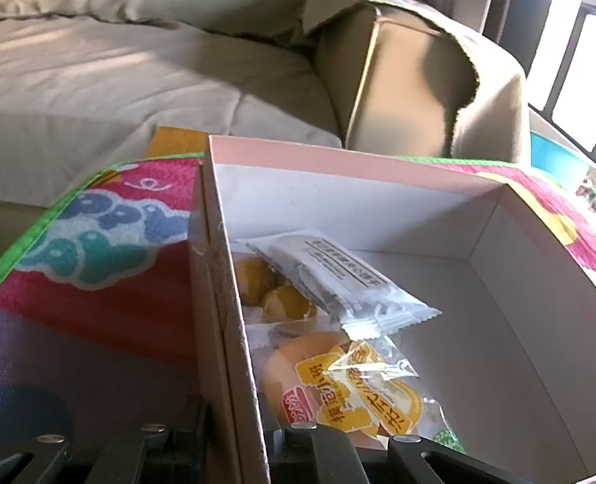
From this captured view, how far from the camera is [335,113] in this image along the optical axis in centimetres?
76.7

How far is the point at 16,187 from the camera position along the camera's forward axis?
65.3 centimetres

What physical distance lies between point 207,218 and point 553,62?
3724 millimetres

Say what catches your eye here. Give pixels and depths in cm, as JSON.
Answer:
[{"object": "pink box", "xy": [463, 178], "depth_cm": 27.6}]

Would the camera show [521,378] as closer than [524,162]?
Yes

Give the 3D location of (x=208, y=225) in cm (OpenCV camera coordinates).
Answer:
(-3.4, -0.7, 18.1)

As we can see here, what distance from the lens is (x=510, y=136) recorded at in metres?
0.668

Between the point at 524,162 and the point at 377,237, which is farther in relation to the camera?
the point at 524,162

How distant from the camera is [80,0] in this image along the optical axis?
1016 mm

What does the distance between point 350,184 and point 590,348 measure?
15.6 centimetres

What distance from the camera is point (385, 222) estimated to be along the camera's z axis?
28.0cm

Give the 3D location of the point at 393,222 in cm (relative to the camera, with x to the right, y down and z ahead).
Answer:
(5.7, -1.2, 28.2)

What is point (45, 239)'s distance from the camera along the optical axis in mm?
228

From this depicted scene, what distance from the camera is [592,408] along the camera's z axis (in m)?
0.194

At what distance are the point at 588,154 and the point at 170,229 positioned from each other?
3160 mm

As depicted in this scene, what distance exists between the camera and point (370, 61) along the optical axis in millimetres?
630

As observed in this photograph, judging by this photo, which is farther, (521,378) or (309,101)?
(309,101)

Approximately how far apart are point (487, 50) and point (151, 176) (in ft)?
1.811
